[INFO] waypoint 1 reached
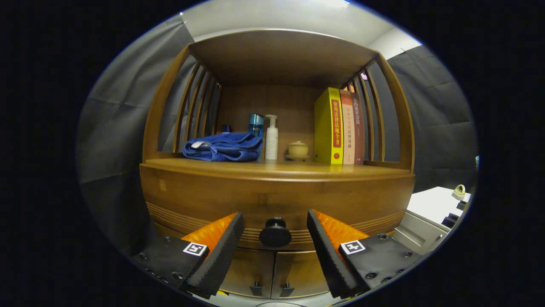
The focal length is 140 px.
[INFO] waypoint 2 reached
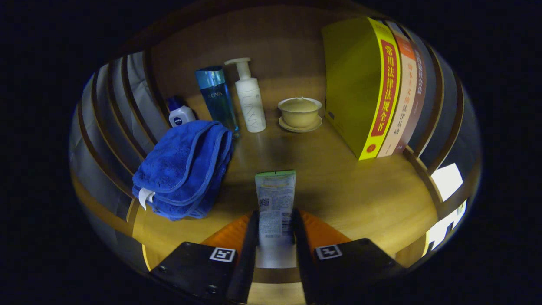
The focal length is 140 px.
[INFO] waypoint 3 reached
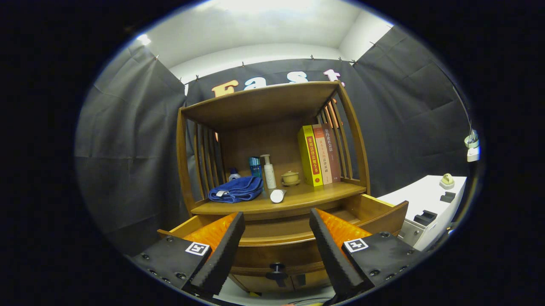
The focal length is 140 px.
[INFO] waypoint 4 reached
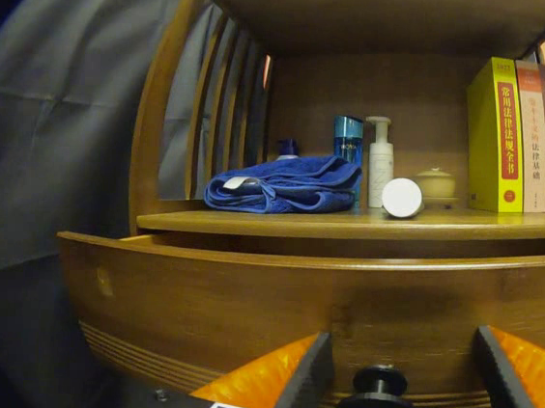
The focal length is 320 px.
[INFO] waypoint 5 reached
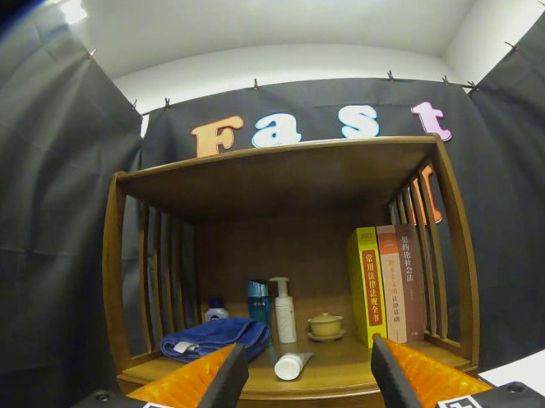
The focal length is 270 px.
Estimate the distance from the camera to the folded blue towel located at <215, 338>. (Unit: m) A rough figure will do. 0.44 metres
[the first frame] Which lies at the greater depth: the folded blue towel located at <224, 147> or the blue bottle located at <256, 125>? the blue bottle
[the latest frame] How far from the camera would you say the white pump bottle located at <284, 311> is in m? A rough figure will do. 0.61 metres
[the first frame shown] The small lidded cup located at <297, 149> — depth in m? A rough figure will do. 0.49 metres
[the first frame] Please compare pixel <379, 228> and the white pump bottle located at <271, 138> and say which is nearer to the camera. pixel <379, 228>
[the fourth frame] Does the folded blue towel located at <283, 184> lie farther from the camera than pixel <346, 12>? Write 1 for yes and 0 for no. 0
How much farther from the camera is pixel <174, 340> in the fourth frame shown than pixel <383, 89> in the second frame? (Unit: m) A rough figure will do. 0.07 metres
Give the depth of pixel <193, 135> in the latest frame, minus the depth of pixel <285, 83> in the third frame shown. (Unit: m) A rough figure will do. 0.28 metres
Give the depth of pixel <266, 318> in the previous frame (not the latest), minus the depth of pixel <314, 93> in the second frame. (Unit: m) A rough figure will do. -0.15 metres
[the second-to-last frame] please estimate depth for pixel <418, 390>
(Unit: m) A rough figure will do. 0.13 metres
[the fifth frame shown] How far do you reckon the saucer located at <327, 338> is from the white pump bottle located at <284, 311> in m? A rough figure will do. 0.13 metres
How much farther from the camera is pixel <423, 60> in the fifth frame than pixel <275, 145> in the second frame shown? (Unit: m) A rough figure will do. 1.27 metres
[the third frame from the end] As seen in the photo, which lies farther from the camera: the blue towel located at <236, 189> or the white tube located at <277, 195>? the blue towel
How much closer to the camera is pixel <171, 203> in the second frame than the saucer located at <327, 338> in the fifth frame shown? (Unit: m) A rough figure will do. 0.40 metres
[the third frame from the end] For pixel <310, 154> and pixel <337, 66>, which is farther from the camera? pixel <337, 66>
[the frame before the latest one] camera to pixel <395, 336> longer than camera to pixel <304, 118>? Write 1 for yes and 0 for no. 0
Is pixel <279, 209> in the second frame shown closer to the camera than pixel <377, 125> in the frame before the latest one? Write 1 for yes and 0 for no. 1
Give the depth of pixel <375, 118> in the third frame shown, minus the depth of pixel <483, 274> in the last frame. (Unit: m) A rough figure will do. 0.17 metres
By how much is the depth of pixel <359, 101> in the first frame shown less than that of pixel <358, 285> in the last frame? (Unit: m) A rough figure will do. 0.16 metres
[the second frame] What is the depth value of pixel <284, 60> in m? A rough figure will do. 0.25 metres
